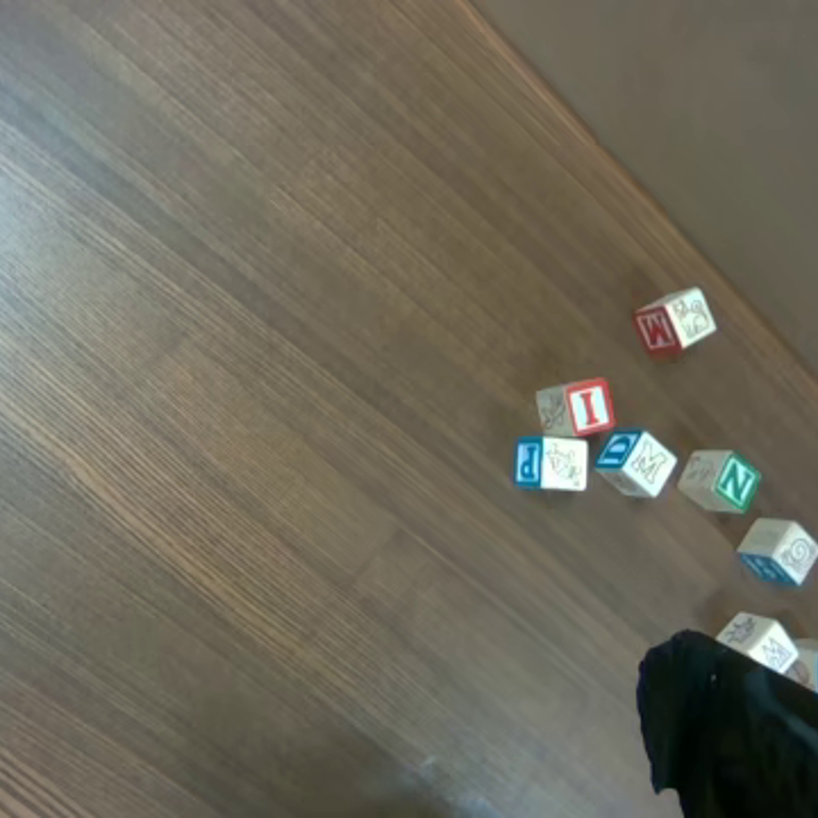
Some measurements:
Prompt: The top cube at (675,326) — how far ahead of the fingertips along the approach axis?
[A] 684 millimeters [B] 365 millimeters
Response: [B]

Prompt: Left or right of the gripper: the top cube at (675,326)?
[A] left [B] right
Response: [B]

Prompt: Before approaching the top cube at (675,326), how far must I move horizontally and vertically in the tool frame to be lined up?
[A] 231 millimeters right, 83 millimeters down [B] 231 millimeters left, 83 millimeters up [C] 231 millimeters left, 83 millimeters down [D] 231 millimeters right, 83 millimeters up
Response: [A]

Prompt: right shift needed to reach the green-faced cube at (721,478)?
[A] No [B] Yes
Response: [B]

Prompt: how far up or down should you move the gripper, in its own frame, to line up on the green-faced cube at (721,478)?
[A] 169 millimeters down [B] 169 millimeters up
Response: [A]

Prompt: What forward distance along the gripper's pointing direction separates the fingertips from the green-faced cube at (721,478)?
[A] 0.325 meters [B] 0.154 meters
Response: [A]

